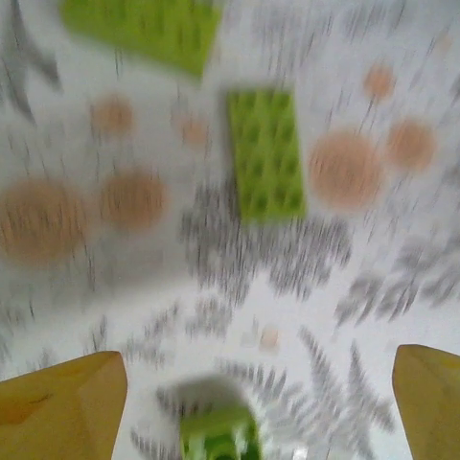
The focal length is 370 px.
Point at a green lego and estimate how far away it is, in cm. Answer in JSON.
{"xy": [220, 436], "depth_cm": 15.0}
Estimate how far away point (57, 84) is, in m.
0.168
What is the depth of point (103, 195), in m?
0.168
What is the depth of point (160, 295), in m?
0.170
